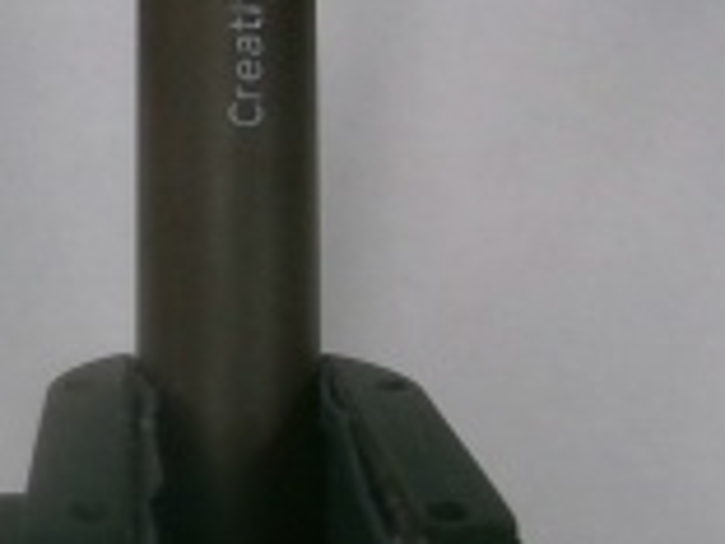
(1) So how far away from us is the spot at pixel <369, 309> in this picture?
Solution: approximately 0.196 m
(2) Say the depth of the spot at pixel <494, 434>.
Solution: approximately 0.193 m
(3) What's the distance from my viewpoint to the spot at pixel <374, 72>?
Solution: approximately 0.216 m
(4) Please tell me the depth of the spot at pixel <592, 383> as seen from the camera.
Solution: approximately 0.201 m
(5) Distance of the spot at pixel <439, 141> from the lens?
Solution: approximately 0.213 m
